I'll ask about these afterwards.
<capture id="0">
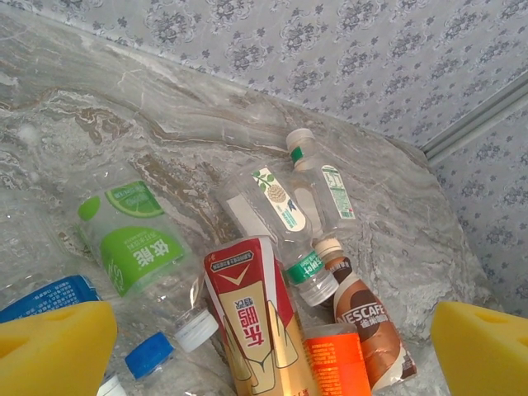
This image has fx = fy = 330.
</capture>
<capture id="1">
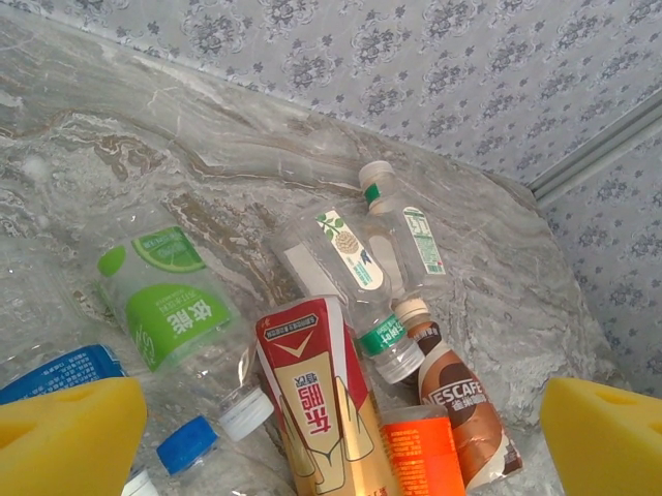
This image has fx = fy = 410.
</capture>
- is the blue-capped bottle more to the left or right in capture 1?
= left
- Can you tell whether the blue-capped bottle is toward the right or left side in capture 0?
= left
